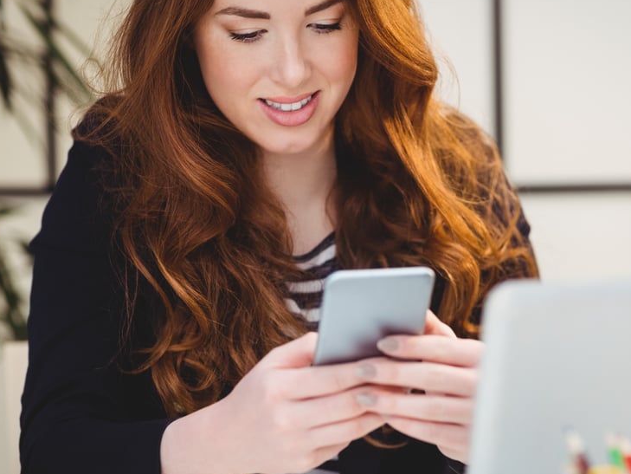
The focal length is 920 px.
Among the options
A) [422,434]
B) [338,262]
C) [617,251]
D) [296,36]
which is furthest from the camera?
[617,251]

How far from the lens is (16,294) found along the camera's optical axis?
7.42 feet

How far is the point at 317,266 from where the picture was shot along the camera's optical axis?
1344 mm

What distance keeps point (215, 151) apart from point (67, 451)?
1.55 ft

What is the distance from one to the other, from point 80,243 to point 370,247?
406mm

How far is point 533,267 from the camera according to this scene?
144cm

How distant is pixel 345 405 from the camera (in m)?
0.85

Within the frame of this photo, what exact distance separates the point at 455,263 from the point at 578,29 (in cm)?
134

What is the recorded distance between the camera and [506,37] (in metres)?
2.46

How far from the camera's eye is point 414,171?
4.45 ft

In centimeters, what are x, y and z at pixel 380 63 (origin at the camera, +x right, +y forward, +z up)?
(9, 131, 25)

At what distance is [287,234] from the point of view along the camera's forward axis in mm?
1338

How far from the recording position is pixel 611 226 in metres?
2.45

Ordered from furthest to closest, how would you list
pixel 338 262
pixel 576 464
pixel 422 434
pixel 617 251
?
pixel 617 251, pixel 338 262, pixel 422 434, pixel 576 464

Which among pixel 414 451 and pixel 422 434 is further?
pixel 414 451

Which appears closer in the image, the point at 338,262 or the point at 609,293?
the point at 609,293

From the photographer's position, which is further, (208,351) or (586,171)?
(586,171)

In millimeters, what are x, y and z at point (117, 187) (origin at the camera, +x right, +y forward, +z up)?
(-270, 1274, 67)

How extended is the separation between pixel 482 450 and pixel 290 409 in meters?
0.33

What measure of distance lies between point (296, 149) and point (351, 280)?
0.51m

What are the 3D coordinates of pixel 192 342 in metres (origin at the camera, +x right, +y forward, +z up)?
(-0.16, 1.21, -0.14)

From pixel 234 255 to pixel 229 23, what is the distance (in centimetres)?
32

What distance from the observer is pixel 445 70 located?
2170 mm
